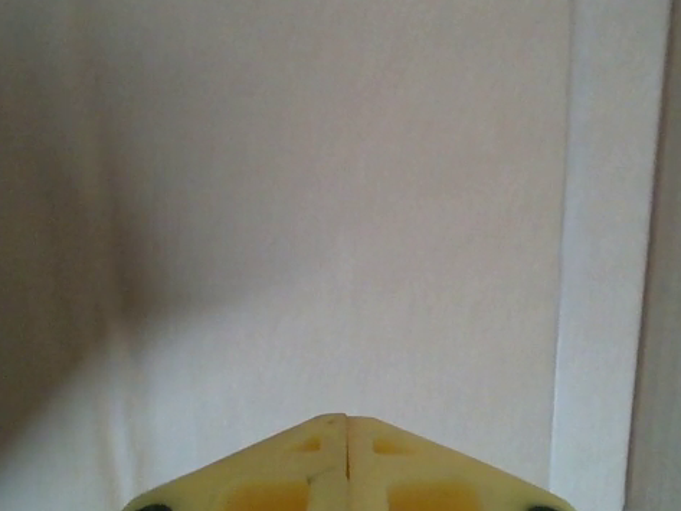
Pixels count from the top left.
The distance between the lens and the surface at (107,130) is 11.1 cm.
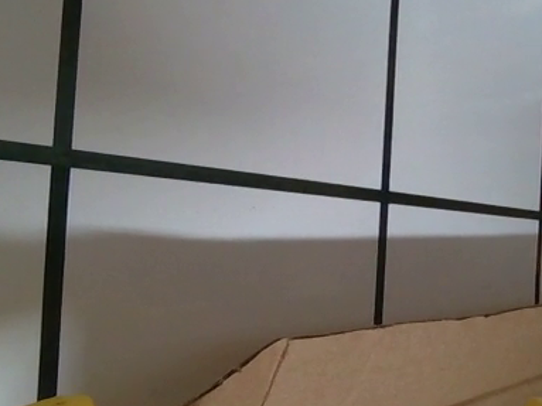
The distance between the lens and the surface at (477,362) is 19.9 cm.
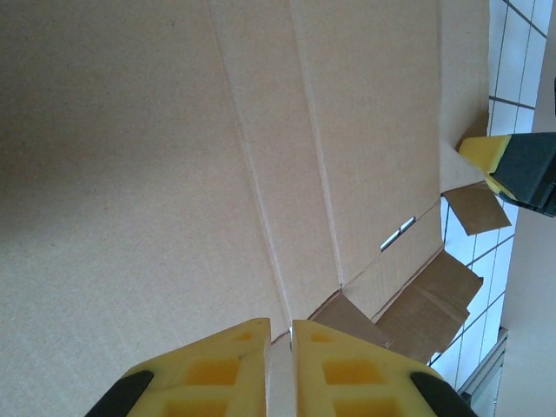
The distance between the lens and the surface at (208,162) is 15.5 cm.
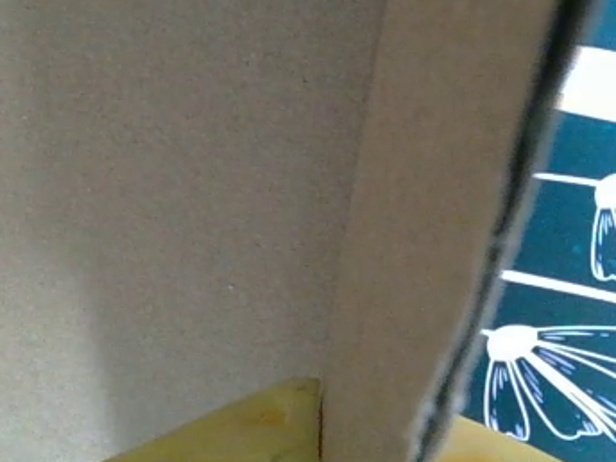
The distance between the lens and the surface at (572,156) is 44.8 cm.
